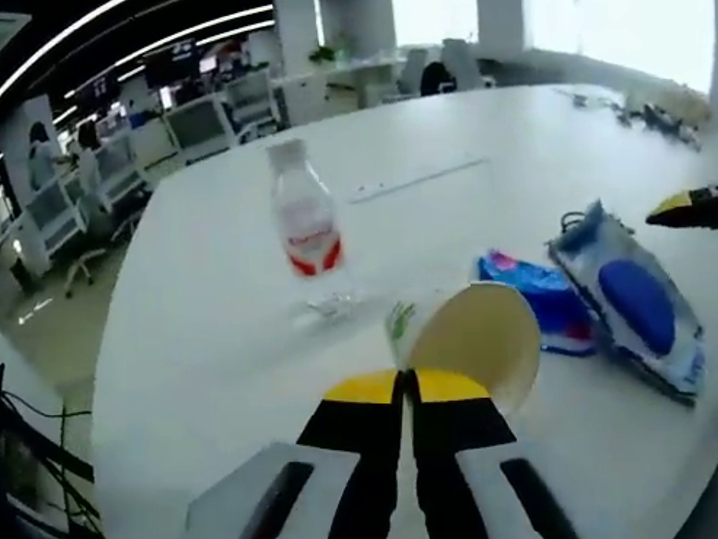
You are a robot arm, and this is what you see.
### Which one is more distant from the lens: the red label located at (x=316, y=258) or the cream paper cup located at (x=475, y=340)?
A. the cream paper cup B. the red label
B. the red label

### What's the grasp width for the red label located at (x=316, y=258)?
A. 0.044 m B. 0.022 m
A. 0.044 m

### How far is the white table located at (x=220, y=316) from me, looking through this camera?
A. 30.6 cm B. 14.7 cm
A. 30.6 cm

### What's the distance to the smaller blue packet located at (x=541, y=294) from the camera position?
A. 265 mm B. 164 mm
A. 265 mm

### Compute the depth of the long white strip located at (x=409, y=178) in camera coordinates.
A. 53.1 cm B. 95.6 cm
A. 53.1 cm

